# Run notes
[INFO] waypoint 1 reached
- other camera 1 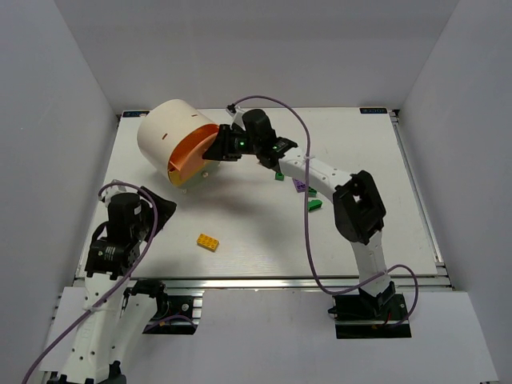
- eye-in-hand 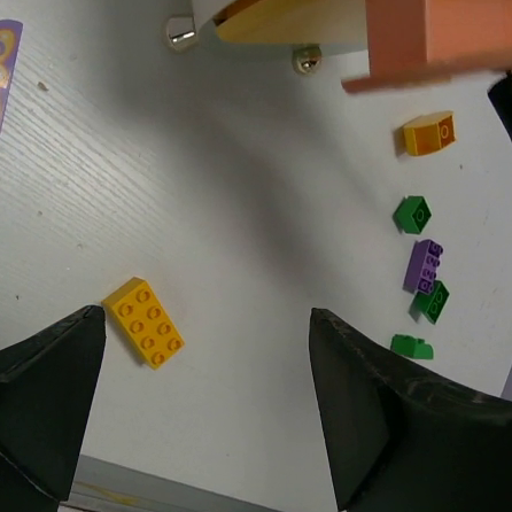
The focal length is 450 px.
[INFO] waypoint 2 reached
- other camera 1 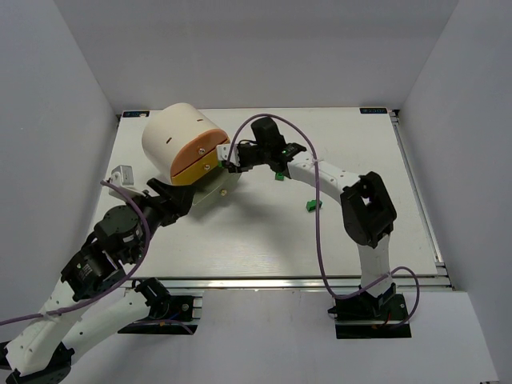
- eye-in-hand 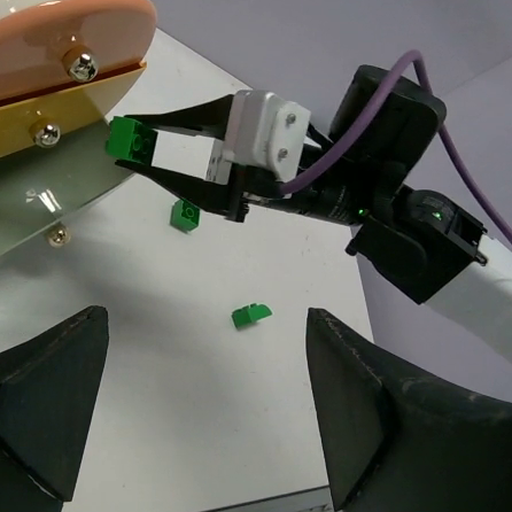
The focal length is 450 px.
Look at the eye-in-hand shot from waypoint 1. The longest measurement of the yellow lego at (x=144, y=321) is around 2.6 inches.
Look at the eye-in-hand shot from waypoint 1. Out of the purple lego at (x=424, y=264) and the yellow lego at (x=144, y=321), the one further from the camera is the purple lego.
